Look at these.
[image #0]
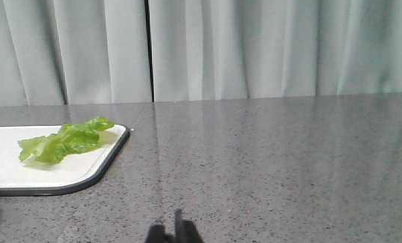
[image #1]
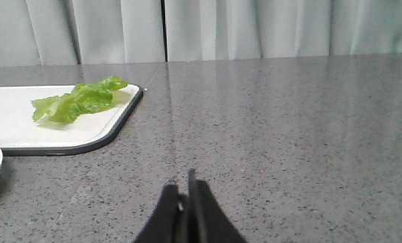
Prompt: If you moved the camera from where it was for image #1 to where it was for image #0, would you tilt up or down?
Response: Up

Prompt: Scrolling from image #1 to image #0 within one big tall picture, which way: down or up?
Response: Up

